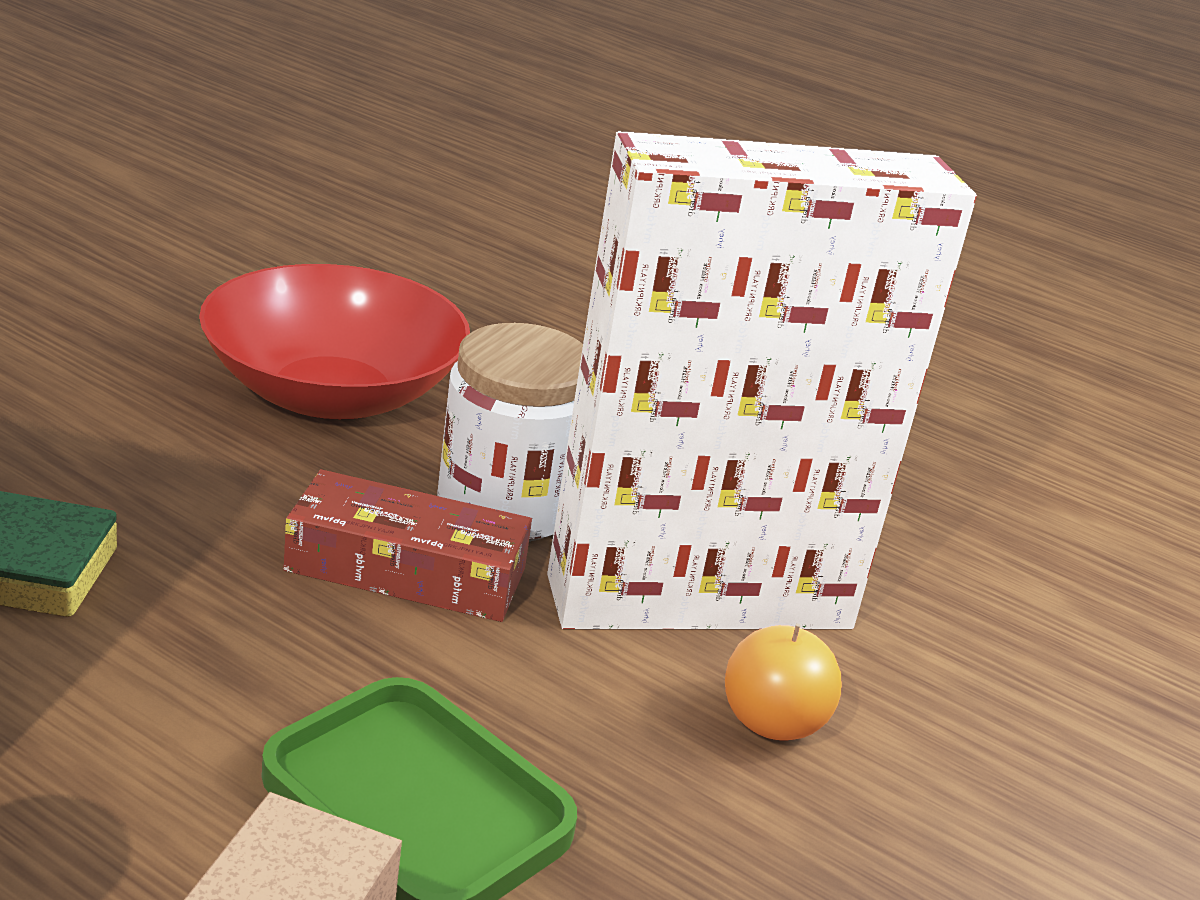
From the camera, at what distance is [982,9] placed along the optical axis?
92.33 inches

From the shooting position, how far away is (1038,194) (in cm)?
165.7

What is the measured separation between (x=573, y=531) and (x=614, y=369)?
0.355 feet

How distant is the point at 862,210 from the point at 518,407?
0.780ft

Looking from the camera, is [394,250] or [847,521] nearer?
[847,521]

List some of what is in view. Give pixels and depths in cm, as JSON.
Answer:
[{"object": "tray", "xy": [425, 789], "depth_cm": 76.0}, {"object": "box", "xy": [748, 380], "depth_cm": 82.4}]

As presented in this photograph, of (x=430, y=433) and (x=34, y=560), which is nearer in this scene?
(x=34, y=560)

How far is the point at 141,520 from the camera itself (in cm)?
92.2

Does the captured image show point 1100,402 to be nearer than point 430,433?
No

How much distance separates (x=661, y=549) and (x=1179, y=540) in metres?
0.42

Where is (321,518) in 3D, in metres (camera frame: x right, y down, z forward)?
(-0.157, 0.039, 0.884)

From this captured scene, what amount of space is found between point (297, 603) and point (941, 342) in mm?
645

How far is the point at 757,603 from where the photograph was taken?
0.91m

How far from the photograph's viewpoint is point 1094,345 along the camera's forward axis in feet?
4.40

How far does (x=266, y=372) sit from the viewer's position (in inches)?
38.89

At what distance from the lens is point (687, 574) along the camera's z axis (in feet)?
2.90

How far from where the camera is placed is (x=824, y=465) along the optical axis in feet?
2.83

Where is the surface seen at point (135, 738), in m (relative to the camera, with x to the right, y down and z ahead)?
(-0.228, 0.141, 0.766)
